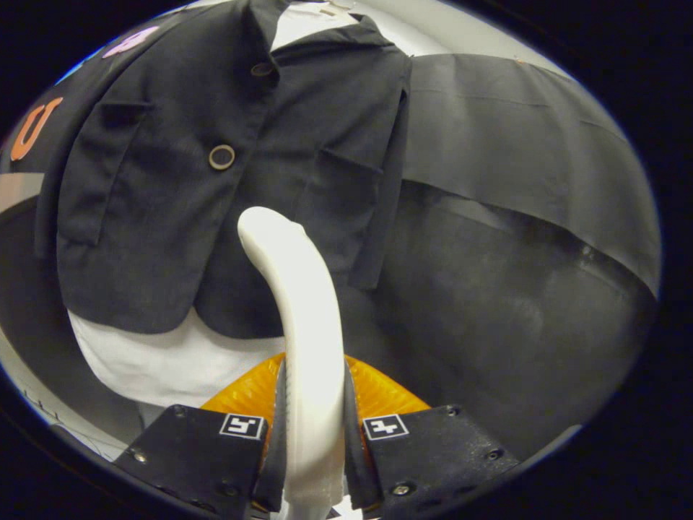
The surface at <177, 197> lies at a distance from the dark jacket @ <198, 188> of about 2.0 cm.
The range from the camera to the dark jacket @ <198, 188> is 14.4 cm.
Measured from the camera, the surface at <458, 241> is 39.9 cm away.
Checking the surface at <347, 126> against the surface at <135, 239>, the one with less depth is the surface at <135, 239>.
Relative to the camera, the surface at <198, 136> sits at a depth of 12.6 cm.
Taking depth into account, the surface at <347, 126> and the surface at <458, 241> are 31.1 cm apart.
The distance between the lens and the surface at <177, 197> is 13.7 cm.
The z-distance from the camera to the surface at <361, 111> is 19.5 cm.
